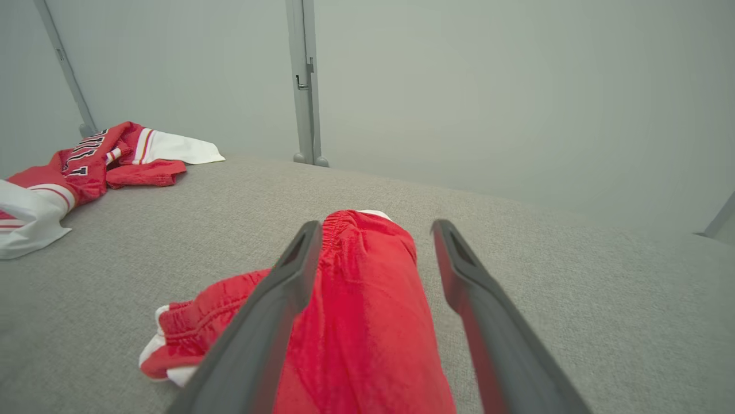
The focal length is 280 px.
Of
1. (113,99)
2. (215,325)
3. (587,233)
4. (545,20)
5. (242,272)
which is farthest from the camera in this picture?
(113,99)

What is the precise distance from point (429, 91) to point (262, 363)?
640 mm

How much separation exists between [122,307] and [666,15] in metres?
0.80

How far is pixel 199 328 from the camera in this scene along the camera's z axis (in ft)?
0.48

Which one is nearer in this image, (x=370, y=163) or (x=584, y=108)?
(x=584, y=108)

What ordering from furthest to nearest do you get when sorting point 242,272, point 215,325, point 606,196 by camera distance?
point 606,196 → point 242,272 → point 215,325

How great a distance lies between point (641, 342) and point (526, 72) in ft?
1.65

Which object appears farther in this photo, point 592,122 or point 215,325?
point 592,122

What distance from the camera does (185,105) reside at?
2.724ft

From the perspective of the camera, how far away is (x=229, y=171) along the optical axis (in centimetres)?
41.1

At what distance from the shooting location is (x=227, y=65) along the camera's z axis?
727 millimetres

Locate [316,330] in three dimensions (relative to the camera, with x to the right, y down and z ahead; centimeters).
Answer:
(-2.8, 6.8, 15.5)

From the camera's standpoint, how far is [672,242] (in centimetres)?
30.9

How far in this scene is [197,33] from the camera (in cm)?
70.9

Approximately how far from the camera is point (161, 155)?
1.342ft

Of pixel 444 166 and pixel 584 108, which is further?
pixel 444 166

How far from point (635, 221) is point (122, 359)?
0.85 m

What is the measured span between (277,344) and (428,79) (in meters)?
0.63

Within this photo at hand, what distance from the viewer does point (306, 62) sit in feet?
2.21

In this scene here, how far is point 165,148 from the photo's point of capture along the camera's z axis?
1.391 feet

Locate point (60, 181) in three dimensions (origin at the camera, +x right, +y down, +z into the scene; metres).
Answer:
(-0.358, -0.028, 0.314)

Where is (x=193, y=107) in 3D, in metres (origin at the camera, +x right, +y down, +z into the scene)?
(-0.514, -0.292, 0.823)

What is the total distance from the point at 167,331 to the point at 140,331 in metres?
0.06
